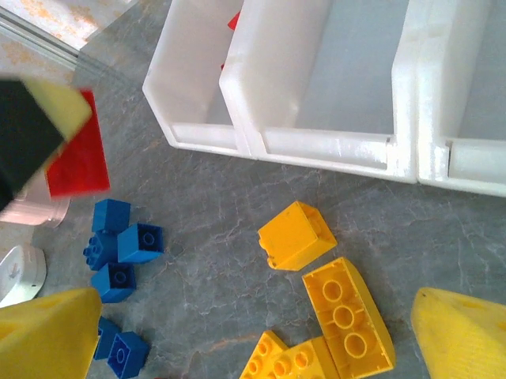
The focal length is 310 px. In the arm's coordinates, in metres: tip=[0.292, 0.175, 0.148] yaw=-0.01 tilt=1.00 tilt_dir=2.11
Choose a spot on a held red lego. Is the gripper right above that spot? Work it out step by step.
Held red lego: at (77, 154)
Where the gripper would land: (391, 299)
Offset right in the image ≈ -0.122 m
Offset up in the image ≈ 0.080 m
Image right, in the arm's axes = (cos(yaw), sin(yaw)) = (cos(-0.01), sin(-0.01)) = (1.000, -0.010)
Image up, in the arm's axes = (-sin(yaw), cos(yaw)) = (0.010, 1.000)
Move = offset right × image right + offset up × image up = -0.122 × (1.000, -0.010) + 0.080 × (0.010, 1.000) = (-0.121, 0.081) m
Target = tip + move = (0.292, 0.175) + (-0.121, 0.081) = (0.171, 0.256) m
Distance to move = √((-0.121)² + 0.081²) = 0.146 m
Lined up (within 0.02 m)? 0.146 ≥ 0.02, so no
